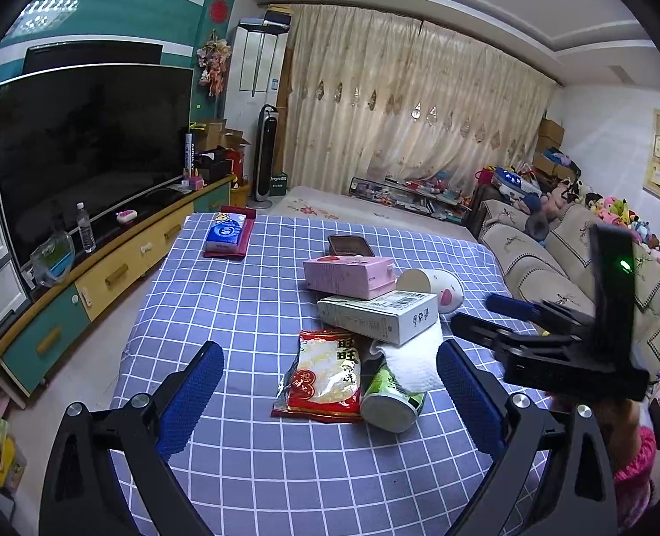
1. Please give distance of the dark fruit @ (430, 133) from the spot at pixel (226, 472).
no dark fruit visible
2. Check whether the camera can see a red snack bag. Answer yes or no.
yes
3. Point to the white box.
(379, 316)
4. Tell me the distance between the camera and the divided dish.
divided dish not found
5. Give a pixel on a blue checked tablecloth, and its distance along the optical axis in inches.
(242, 316), 11.9 inches
